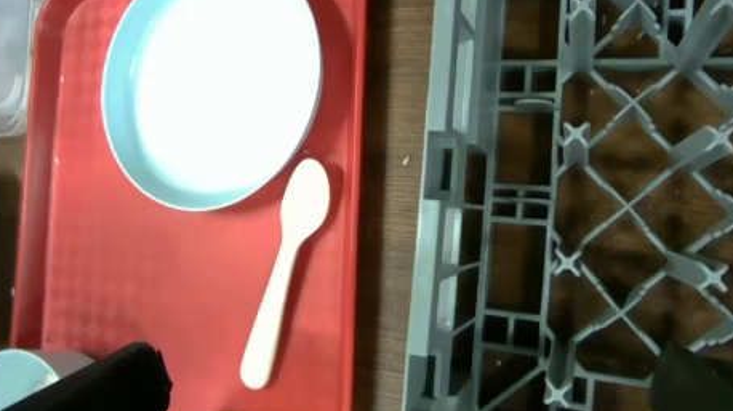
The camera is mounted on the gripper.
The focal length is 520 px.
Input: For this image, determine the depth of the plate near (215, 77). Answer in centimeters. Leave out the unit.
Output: 38.7
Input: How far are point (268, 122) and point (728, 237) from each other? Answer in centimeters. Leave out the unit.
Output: 28.9
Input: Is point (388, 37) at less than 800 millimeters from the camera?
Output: Yes.
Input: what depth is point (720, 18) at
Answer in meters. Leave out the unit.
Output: 0.200
